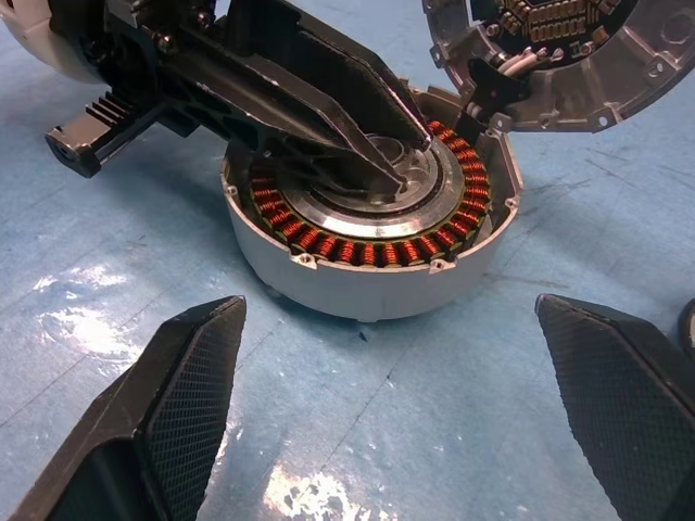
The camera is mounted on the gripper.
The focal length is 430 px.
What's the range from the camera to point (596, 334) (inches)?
3in
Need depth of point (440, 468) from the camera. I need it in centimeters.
12cm
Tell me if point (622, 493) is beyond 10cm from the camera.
no
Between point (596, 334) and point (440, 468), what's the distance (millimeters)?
62mm
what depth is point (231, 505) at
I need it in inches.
4in
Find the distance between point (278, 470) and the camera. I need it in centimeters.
11cm
